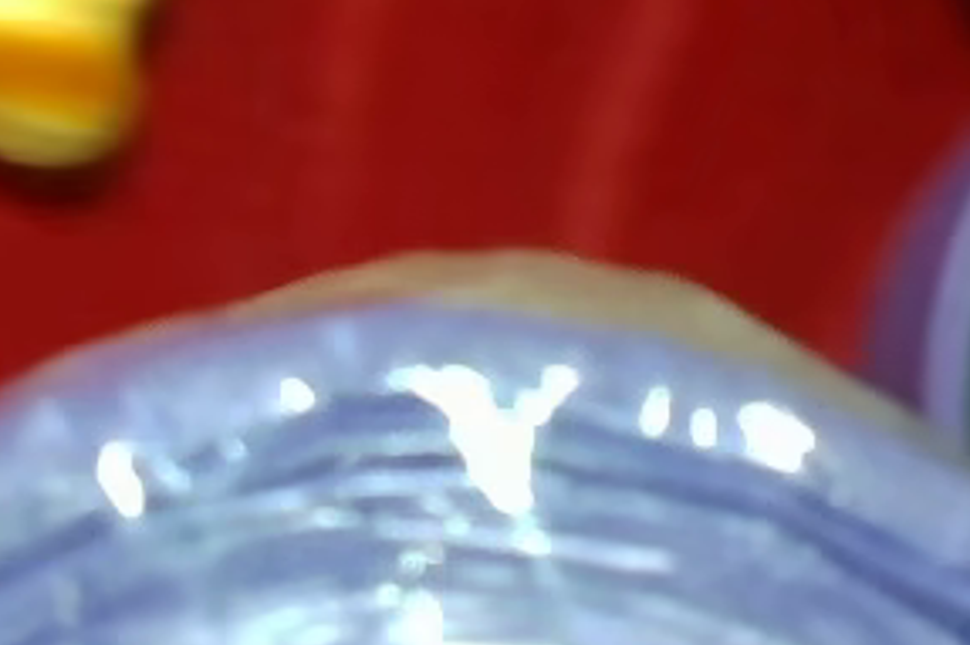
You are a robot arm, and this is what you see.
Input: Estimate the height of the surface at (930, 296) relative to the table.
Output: 1.5cm
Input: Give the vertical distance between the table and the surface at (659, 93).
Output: 0.0cm
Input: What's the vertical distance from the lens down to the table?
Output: 31.6cm
